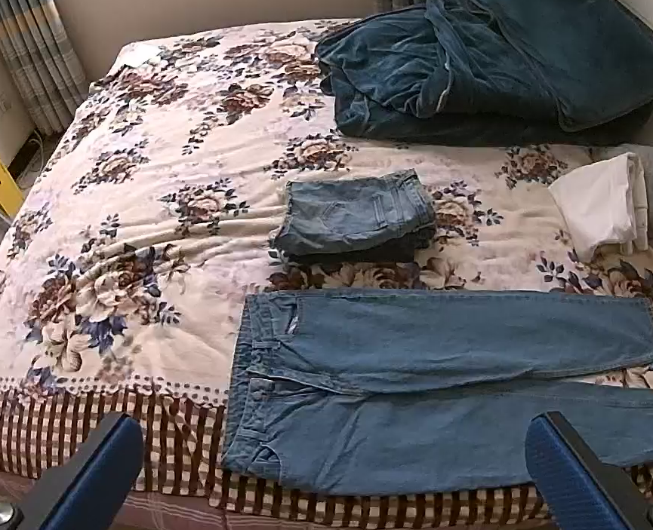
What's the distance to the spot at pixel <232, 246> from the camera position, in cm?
117.4 cm.
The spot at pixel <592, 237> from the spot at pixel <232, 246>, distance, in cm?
92.1 cm.
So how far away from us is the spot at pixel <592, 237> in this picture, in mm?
1029 mm.
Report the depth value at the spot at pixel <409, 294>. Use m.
1.048 m.
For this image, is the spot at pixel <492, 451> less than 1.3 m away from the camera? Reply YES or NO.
YES.
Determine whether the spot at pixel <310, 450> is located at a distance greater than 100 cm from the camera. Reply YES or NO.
NO.
